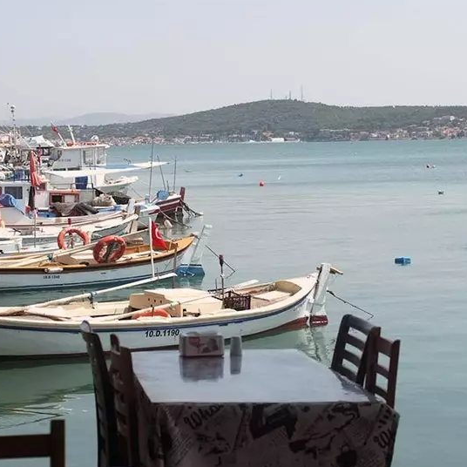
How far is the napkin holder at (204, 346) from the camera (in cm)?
517.2
